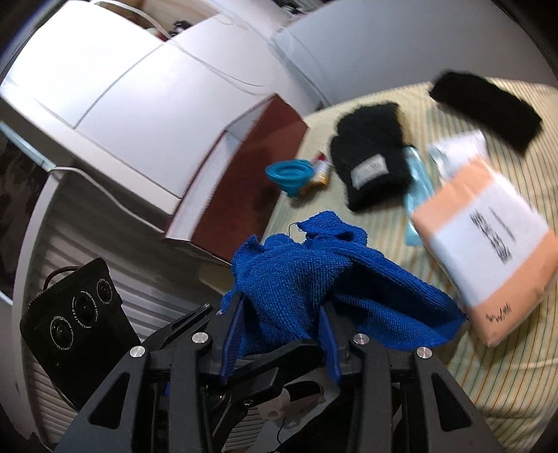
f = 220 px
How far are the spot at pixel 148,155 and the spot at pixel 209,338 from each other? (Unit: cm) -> roughly 42.1 cm
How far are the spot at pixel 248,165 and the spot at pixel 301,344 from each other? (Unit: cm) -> roughly 27.0 cm
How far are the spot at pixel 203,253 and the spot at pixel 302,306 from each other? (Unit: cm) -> roughly 21.8 cm
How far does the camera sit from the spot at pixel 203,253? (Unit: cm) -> roughly 28.1 cm
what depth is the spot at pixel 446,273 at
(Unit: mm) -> roughly 105 mm
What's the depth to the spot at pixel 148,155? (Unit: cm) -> roughly 34.9 cm
